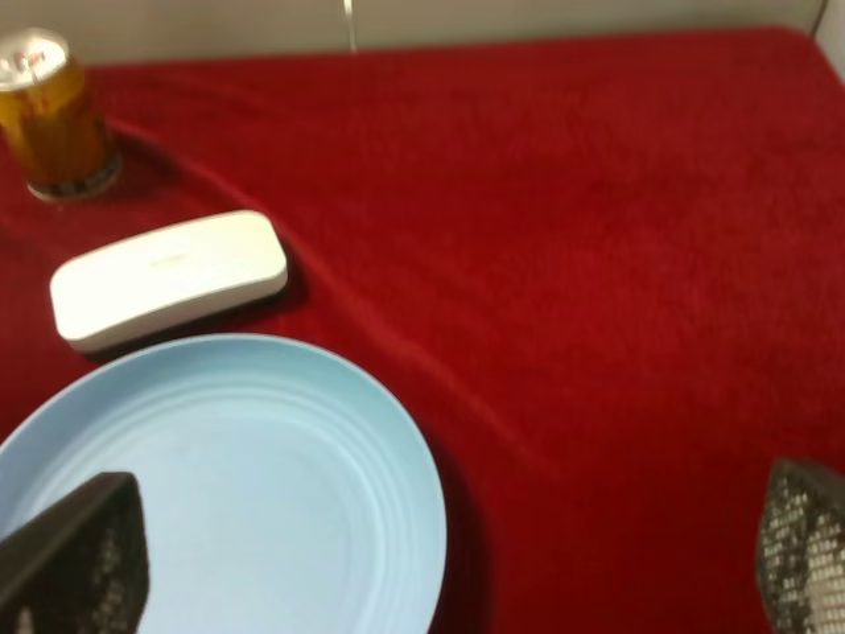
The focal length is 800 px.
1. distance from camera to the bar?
45.0 centimeters from the camera.
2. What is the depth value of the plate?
Close to 39.9 centimeters.
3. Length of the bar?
Around 12.8 centimeters long.
